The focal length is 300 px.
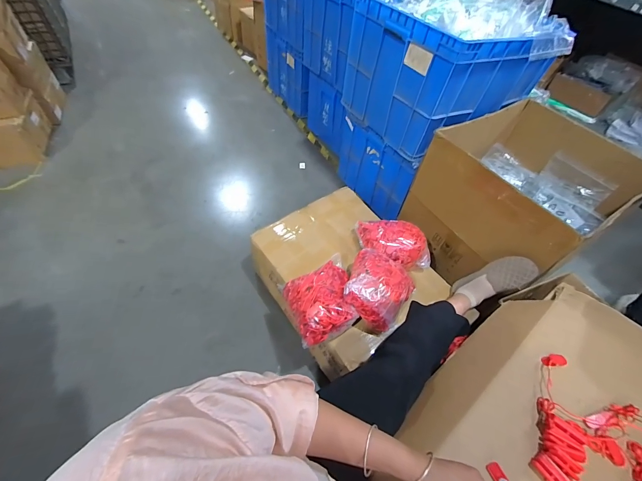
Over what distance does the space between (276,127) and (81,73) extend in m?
1.478

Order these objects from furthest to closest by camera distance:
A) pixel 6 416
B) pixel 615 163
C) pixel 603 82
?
pixel 603 82 > pixel 615 163 > pixel 6 416

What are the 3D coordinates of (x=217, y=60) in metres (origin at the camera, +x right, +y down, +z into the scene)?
(-0.822, -1.428, 2.393)

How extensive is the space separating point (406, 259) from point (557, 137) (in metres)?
0.812

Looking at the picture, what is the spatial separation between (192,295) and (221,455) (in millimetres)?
1040

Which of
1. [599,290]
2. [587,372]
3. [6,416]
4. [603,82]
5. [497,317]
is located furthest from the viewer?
[603,82]

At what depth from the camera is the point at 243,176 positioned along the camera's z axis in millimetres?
1632

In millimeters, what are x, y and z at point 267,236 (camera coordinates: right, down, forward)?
(-186, -13, 1053)

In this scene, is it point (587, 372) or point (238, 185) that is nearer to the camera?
point (587, 372)

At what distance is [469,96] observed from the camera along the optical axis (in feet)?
3.225

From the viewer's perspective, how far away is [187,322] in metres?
1.121

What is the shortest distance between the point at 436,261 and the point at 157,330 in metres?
1.091

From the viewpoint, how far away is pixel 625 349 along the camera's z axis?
0.697 meters

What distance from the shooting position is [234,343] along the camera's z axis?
108.4cm

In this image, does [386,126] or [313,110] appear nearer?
[386,126]

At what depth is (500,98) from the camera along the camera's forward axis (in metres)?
1.084

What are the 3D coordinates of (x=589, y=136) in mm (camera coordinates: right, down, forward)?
(953, -371, 1069)

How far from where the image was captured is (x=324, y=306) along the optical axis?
2.576 ft

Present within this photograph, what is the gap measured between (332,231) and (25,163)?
1.609 meters

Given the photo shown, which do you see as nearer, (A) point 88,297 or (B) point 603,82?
(A) point 88,297

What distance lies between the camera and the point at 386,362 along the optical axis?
2.212ft

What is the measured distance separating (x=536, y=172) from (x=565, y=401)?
98.8 centimetres

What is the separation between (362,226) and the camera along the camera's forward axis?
1012 millimetres
